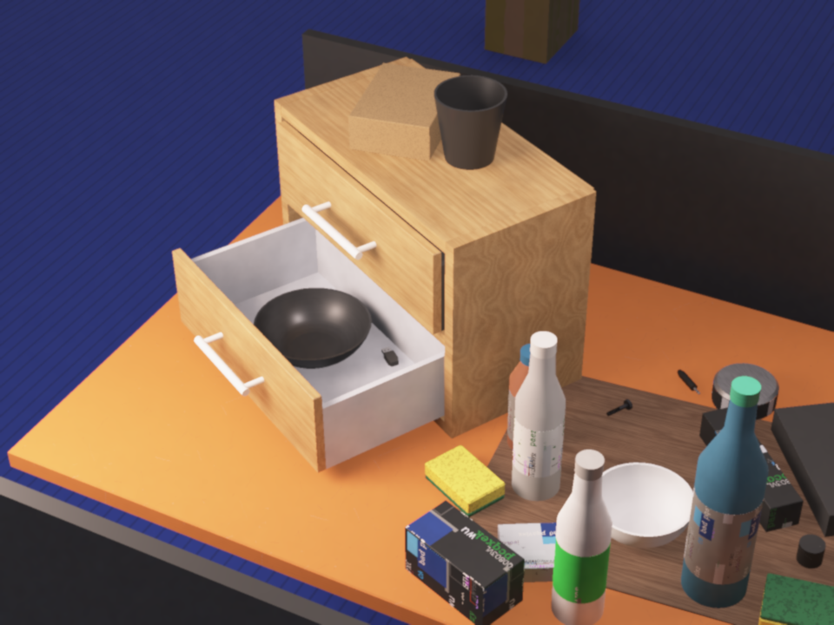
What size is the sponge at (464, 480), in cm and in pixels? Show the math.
Real span ≈ 9.2 cm
Endpoints: (439, 456), (491, 505)
Span in pixels = √((491 - 439)² + (505 - 456)²) = 71 px
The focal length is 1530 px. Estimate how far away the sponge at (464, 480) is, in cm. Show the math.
Distance = focal length × real span / span in pixels = 1530 × 9.2 / 71 = 198.3 cm
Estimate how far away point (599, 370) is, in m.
2.079
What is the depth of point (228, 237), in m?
3.990
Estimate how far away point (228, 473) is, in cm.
192.3
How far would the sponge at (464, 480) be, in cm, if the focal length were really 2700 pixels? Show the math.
Distance = focal length × real span / span in pixels = 2700 × 9.2 / 71 = 349.9 cm
